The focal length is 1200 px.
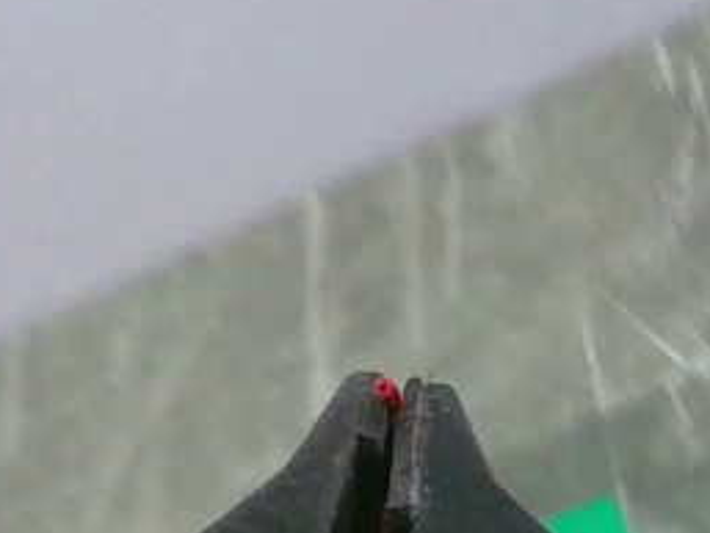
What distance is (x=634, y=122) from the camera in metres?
0.491

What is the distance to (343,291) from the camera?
0.507 m

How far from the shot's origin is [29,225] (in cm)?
50.2

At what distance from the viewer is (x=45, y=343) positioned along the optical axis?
0.551m

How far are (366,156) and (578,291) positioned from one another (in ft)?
0.376

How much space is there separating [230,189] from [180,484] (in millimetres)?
126

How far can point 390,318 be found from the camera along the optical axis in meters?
0.494

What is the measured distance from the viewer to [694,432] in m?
0.432

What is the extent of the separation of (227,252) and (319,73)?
0.102m

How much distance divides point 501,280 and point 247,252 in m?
0.117

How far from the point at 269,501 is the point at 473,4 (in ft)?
1.262

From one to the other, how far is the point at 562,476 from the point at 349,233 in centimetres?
14.2

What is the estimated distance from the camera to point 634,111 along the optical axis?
0.493m

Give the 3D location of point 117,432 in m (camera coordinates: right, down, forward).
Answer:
(-0.099, 0.070, 0.518)

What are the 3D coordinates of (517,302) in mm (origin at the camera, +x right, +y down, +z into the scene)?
(66, 14, 477)

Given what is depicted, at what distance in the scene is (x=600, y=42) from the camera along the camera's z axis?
501mm

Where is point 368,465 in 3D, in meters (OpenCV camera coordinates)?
(0.001, 0.018, 0.110)

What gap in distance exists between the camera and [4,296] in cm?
54.1
